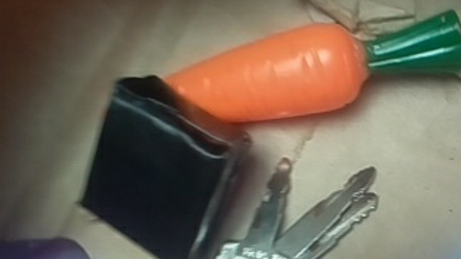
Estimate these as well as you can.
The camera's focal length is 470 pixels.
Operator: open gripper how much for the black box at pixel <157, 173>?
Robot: Roughly 5.0 cm
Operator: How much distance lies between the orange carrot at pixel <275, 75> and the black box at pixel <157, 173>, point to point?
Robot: Roughly 4.8 cm
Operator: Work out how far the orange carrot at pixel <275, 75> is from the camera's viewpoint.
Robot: Roughly 15.1 cm
